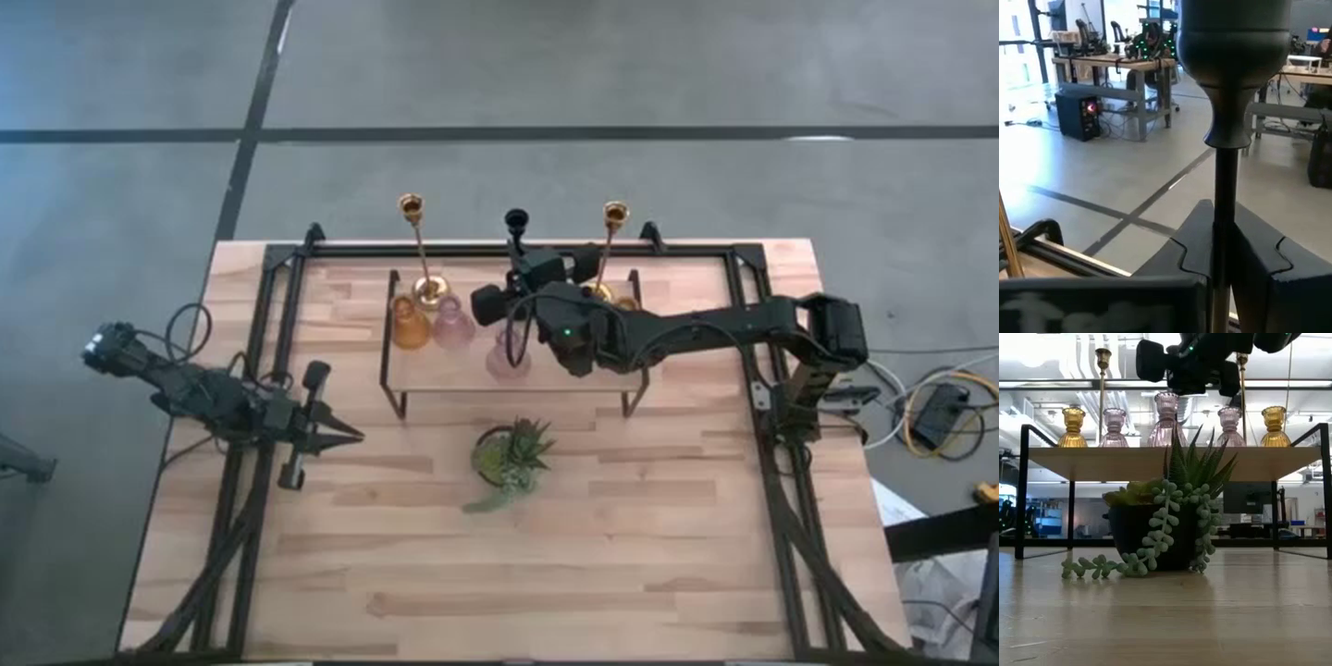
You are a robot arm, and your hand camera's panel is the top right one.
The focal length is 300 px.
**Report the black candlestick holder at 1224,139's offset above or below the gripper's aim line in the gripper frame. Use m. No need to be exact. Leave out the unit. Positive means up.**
0.03

